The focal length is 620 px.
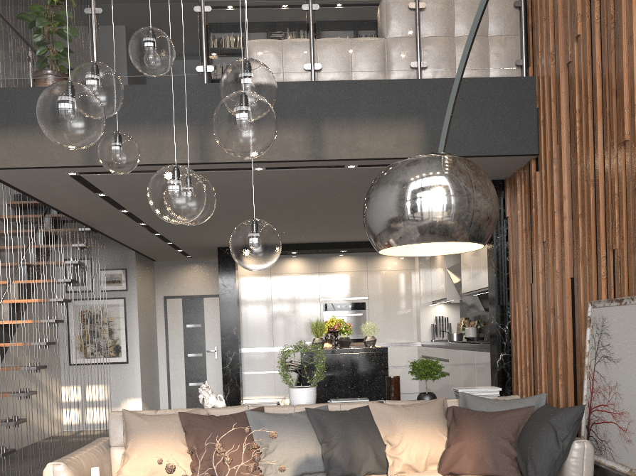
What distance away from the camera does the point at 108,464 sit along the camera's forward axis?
13.2ft

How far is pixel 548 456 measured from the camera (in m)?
3.44

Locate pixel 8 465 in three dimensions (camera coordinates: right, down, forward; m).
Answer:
(-3.37, 2.45, 6.47)

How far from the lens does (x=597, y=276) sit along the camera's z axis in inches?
158

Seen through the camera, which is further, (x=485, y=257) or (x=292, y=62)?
(x=485, y=257)

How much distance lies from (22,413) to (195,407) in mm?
3082

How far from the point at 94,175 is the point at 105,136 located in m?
2.42

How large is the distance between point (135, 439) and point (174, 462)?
313 millimetres

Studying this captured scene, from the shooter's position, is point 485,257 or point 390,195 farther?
point 485,257

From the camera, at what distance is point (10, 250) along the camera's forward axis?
7.30 metres

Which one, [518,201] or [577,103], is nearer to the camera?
[577,103]

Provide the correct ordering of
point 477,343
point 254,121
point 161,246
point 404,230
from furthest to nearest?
point 161,246 → point 477,343 → point 254,121 → point 404,230

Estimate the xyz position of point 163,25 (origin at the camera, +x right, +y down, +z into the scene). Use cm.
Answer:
(-119, -161, 517)

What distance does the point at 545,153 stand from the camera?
4862 mm

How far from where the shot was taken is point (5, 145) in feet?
16.1

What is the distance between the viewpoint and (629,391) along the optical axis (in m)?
3.39

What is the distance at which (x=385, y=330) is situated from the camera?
9.47m

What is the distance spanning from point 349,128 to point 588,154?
5.74ft

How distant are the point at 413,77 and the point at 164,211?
10.5ft

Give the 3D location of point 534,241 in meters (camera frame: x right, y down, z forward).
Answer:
(1.73, 0.03, 5.04)

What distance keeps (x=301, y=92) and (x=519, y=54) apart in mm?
1768

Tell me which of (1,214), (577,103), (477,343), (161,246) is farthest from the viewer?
(161,246)

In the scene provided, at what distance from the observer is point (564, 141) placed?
4543mm
